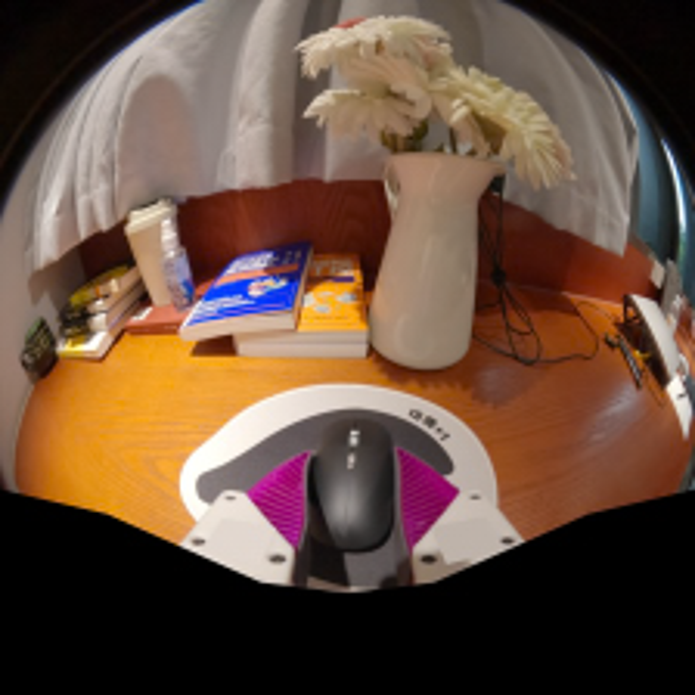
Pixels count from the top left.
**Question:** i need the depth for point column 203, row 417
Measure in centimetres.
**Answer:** Depth: 23.7cm.

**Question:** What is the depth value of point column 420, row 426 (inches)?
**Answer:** 9.1in or so.

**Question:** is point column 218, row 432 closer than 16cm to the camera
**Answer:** No

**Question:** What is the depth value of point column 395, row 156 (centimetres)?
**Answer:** I'd estimate 18.6cm.

